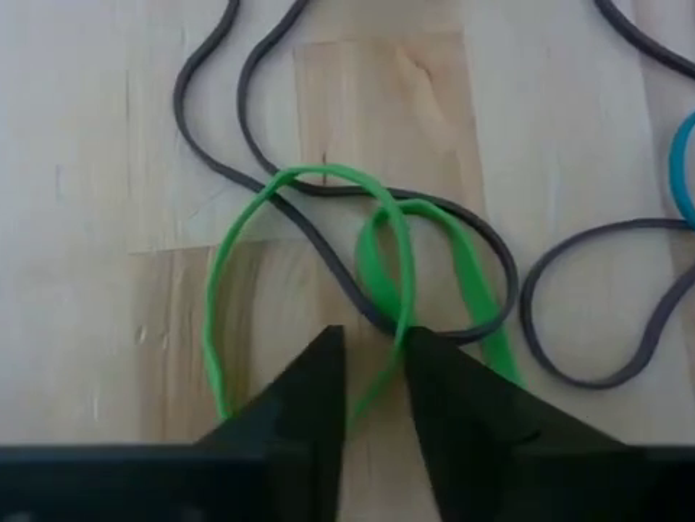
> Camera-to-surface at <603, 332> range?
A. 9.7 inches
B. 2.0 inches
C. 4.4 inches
C.
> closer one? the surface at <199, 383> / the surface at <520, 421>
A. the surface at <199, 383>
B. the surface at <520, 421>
B.
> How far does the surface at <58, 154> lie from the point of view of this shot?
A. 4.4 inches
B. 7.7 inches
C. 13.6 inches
A.
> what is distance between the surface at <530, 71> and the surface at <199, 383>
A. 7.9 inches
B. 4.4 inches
B.
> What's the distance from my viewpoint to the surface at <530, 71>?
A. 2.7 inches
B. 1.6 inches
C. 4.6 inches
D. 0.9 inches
C.
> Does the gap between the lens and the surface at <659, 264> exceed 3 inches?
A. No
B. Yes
B.
